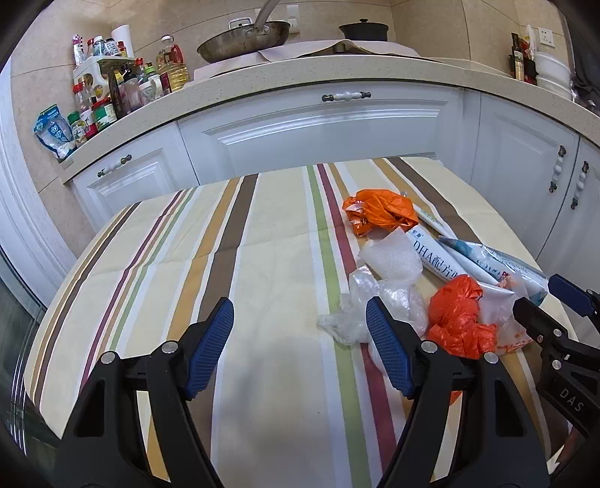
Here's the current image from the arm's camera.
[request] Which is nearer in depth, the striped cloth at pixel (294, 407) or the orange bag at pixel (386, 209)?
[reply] In the comparison between the striped cloth at pixel (294, 407) and the orange bag at pixel (386, 209), the closer to the camera is the striped cloth.
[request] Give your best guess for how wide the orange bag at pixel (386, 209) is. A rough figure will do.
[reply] The orange bag at pixel (386, 209) is roughly 4 centimetres across.
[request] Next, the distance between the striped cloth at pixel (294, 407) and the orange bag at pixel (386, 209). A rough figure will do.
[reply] The estimated distance from the orange bag at pixel (386, 209) to the striped cloth at pixel (294, 407) is 19 centimetres.
